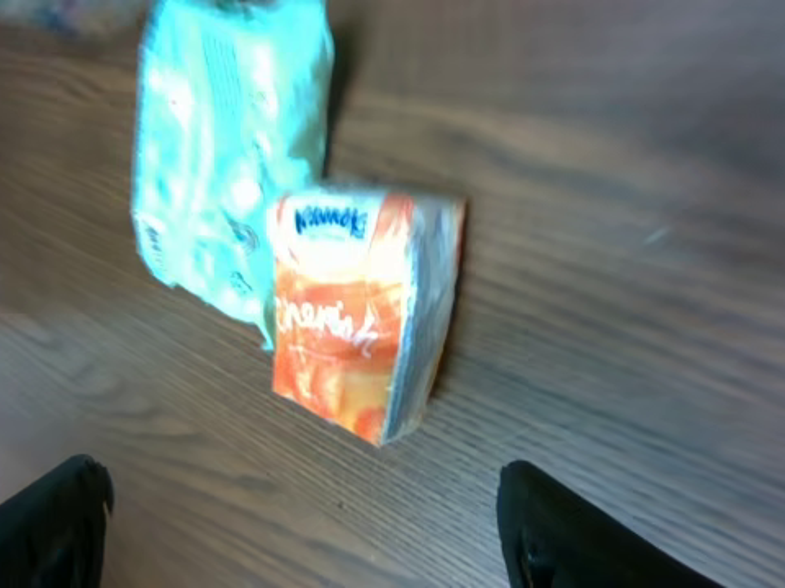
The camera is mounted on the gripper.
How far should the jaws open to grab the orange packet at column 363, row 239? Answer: 5.5 cm wide.
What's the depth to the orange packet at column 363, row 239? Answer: About 14.8 cm from the camera.
